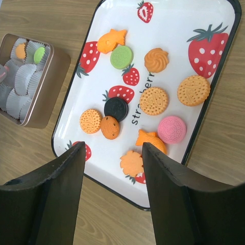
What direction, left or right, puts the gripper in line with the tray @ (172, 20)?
right
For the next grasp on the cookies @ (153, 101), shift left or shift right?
right
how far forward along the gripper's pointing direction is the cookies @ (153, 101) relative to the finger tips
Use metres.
0.152
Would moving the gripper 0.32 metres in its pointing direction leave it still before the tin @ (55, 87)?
No.
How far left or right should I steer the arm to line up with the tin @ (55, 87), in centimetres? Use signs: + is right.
-12.5
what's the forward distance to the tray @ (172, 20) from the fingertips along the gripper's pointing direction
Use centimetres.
26.4
